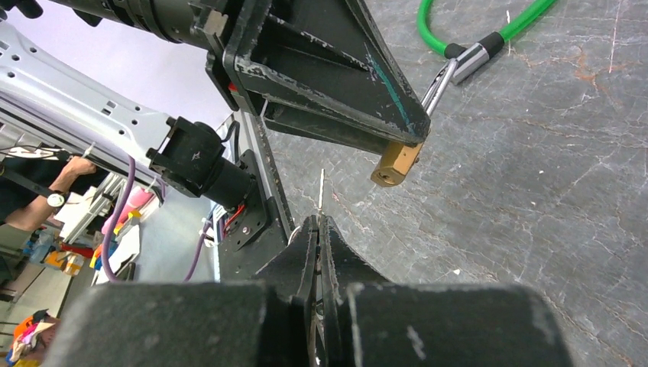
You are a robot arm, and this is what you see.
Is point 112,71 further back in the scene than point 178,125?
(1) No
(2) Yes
2
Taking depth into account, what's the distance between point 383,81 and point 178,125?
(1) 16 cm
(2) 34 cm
2
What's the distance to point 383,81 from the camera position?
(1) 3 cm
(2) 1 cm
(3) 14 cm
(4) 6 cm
3
